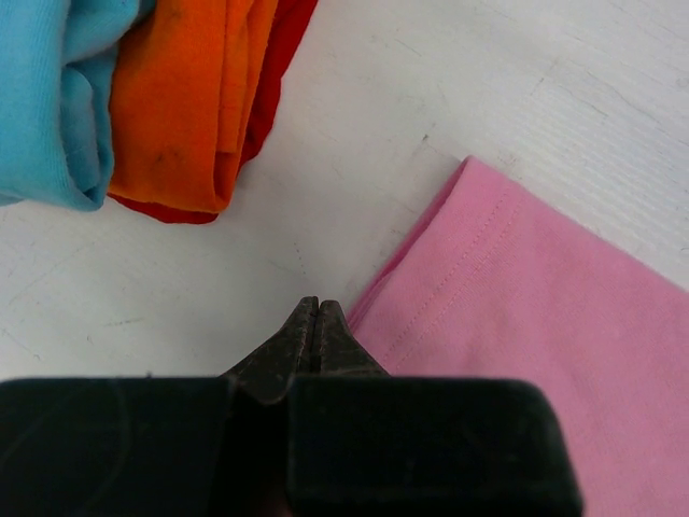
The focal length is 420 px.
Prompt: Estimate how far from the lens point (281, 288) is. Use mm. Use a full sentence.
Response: The range from the camera to point (281, 288) is 168 mm.

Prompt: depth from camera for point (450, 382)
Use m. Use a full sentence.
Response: In camera coordinates, point (450, 382) has a depth of 0.035 m.

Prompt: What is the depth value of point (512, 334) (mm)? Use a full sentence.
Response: The distance between the lens and point (512, 334) is 159 mm.

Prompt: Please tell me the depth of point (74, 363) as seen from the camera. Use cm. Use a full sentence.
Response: Point (74, 363) lies at roughly 17.8 cm from the camera.

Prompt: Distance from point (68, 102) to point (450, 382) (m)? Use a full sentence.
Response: The Euclidean distance from point (450, 382) to point (68, 102) measures 0.108 m.

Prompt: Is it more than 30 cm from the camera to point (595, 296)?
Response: no

